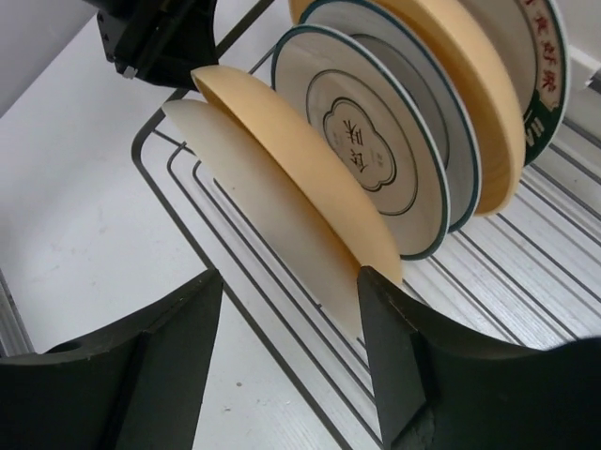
[INFO] the yellow plate near column 292, row 155 distance to camera: 16.9 centimeters
[INFO] depth reading for the point at column 298, row 414: 33.3 centimeters
